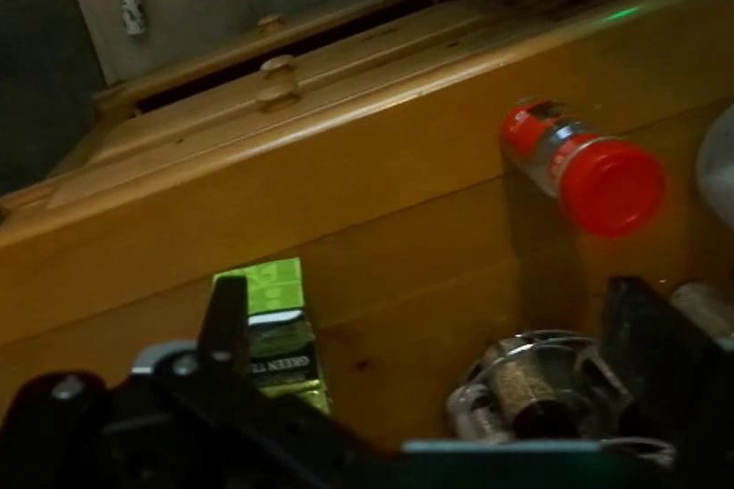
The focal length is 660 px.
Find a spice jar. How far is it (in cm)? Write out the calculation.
Location: (593, 170)
Opposite edges: (560, 203), (598, 133)
Size in the image = √((598 - 560)² + (203 - 133)²) = 80 px
Physical size ≈ 4.7 cm
Depth = focal length · physical size / size in the image = 660 · 4.7 / 80 = 38.8 cm
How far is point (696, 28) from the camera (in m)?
0.462
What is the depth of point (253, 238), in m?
0.518
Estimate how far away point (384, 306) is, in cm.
54.5
